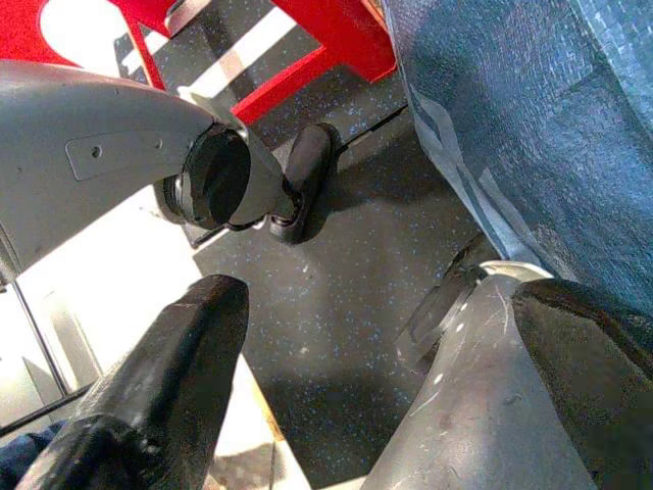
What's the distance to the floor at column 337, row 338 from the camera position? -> Depth: 0.686 meters.
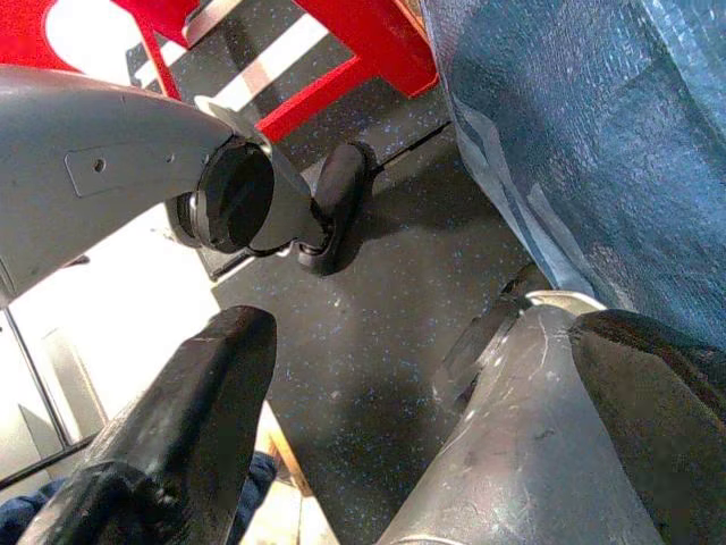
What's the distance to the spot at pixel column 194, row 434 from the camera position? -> Depth: 0.062 meters.
